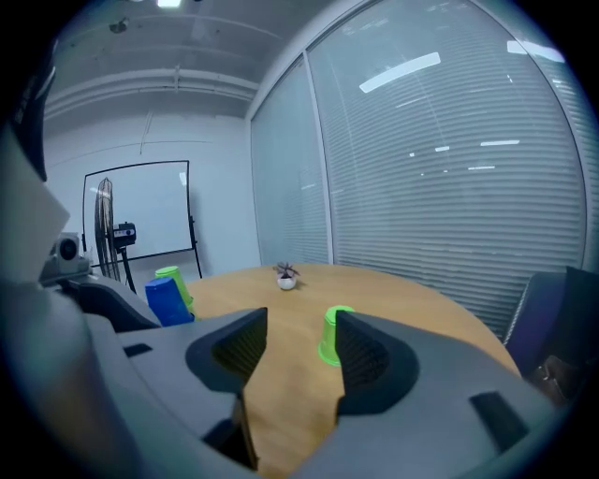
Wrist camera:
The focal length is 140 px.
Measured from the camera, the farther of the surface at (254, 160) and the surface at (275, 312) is the surface at (254, 160).
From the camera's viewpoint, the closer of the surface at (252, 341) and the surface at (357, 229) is the surface at (252, 341).
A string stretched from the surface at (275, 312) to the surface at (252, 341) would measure 28.8 cm.
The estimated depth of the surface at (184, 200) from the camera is 111.1 cm.
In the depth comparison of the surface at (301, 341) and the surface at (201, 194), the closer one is the surface at (301, 341).
